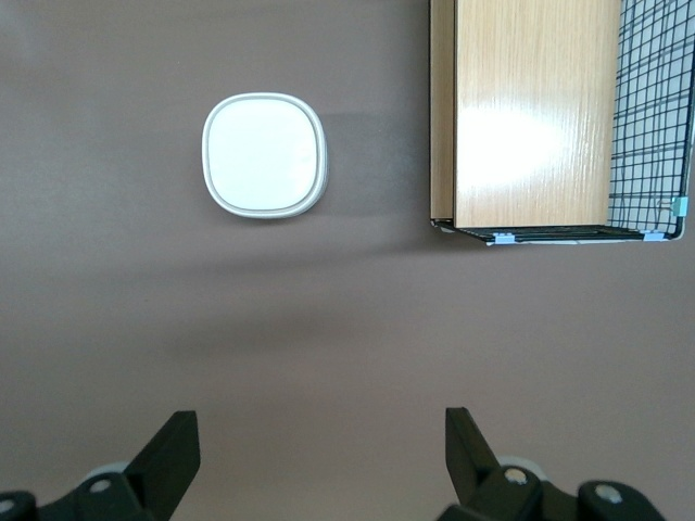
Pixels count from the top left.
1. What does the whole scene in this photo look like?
A plain greyish-brown surface is seen from above, with a white item that has a raised rim lying on it. At the upper right, a dark wire mesh basket holds a pale wood-grain object. Two black gripper fingers reach in from the bottom edge.
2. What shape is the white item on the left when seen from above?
It is a square with strongly rounded corners.
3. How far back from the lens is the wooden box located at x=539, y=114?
0.409 m.
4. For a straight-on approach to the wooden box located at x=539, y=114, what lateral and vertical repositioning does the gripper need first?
Right: 0.192 m / up: 0.164 m.
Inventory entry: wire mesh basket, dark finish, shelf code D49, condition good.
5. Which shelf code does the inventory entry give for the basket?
The shelf code is D49.
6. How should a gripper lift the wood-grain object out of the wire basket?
Grip it firmly by opposite sides and lift it straight up so it doesn't catch on the mesh.
